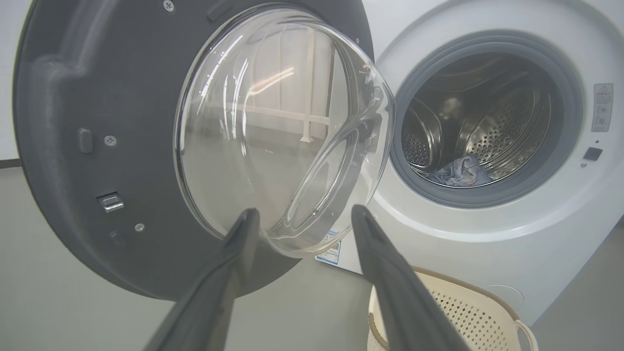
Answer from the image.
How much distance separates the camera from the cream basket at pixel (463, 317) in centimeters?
51.3 cm
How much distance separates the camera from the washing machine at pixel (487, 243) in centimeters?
48.9 cm
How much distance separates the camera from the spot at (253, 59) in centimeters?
19.8 cm
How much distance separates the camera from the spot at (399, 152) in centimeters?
49.5 cm
